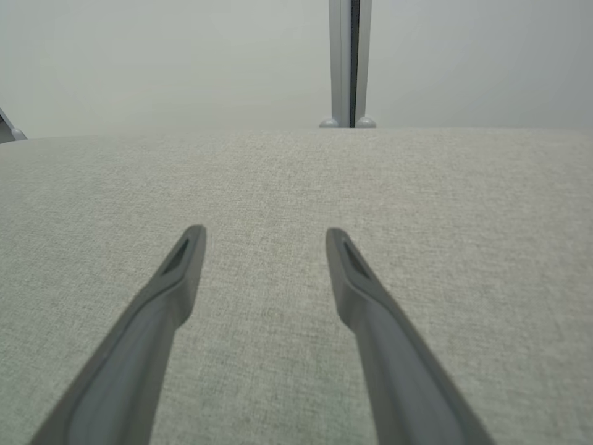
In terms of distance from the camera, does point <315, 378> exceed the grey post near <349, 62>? no
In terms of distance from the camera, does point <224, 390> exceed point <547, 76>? no
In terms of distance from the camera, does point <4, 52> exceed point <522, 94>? yes
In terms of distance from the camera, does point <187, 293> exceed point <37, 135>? no
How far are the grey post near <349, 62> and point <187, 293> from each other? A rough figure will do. around 567 millimeters
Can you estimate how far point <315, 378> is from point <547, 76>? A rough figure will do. around 591 millimeters
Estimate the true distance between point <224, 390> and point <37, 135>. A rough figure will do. around 1092 millimeters
